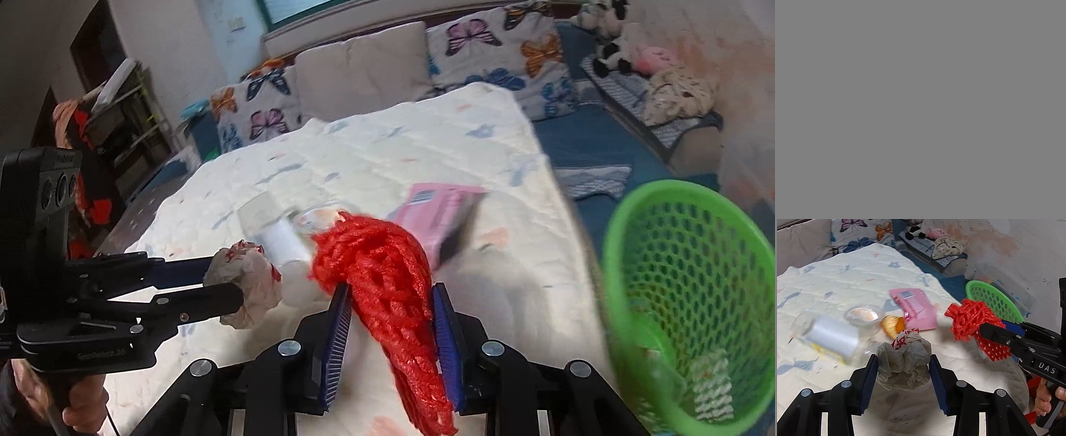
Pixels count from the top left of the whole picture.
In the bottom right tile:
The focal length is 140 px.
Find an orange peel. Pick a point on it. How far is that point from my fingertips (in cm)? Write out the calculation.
Where the fingertips would meet: at (901, 359), depth ≈ 13.1 cm
Orange peel: at (893, 325), depth ≈ 23.6 cm
Forward = object depth − fingertip depth = 23.6 − 13.1 = 10.5 cm
Right of the fingertips ≈ -1.5 cm
Down from the fingertips ≈ -3.1 cm
Total distance = √(forward² + right² + down²) = √(10.5² + (-1.5)² + (-3.1)²) = 11.1 cm
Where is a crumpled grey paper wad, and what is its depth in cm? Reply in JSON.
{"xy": [904, 363], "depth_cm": 11.4}
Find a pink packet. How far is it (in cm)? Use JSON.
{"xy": [916, 309], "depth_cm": 24.8}
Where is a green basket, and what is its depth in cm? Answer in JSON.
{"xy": [996, 300], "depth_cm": 45.1}
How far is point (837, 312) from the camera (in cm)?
26.6
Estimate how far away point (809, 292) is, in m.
0.296
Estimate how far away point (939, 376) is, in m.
0.088
